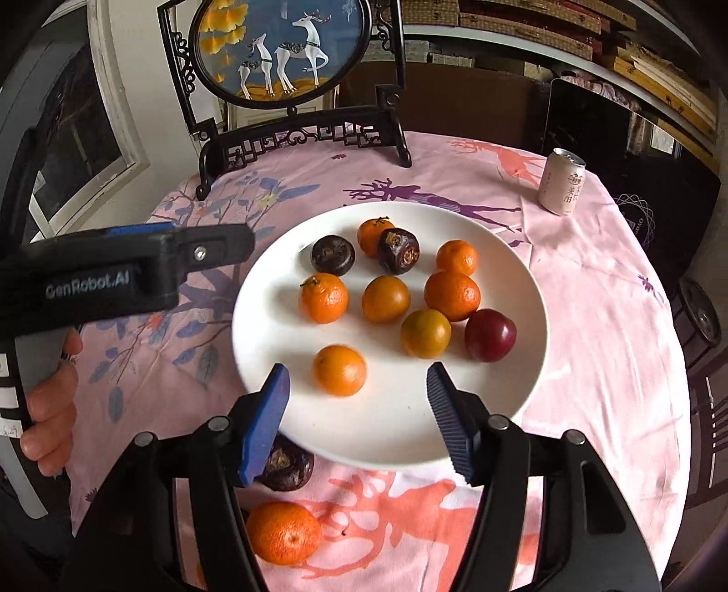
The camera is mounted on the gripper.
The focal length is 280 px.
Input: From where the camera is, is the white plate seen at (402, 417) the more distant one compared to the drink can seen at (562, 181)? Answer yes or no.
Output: no
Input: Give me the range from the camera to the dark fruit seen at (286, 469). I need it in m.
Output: 0.150 m
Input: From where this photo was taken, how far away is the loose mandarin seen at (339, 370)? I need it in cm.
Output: 16.9 cm
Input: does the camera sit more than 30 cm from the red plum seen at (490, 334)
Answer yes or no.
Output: no
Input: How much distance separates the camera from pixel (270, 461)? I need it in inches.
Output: 6.0 in
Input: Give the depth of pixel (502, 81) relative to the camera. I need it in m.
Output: 0.689 m
